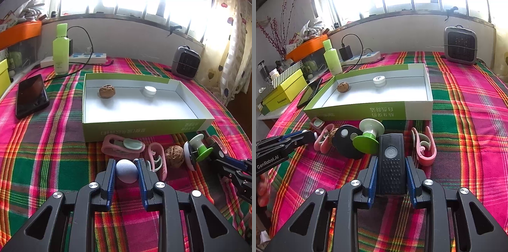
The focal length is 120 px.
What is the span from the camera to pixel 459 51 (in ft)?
0.881

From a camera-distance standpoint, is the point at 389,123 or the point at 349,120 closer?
the point at 389,123

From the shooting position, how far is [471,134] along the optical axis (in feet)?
0.427

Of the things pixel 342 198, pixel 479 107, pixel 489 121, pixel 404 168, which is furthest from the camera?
pixel 479 107

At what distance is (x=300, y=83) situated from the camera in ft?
1.431

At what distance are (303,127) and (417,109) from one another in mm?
243

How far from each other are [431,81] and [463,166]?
0.658 feet

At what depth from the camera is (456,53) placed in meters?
0.278

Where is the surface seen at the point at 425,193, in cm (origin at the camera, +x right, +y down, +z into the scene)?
(2.9, 4.6, 6.9)

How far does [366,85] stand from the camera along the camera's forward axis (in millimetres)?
277

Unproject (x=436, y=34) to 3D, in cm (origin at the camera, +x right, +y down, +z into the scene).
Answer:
(25.3, -45.5, 41.1)

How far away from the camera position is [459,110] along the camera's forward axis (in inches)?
6.39

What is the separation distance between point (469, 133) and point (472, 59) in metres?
0.315

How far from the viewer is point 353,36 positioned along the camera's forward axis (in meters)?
0.523

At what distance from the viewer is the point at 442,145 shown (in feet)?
0.436

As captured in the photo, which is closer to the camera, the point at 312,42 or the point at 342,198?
the point at 342,198

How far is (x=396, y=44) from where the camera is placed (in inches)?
20.26

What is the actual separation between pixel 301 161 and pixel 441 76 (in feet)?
1.140

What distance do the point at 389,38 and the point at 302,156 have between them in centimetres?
62.8

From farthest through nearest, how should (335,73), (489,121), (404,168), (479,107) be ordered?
(335,73)
(479,107)
(489,121)
(404,168)

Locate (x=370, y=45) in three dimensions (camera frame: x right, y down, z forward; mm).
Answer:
(-74, -445, 547)

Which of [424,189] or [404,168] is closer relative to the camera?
[424,189]

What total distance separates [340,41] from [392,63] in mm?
453
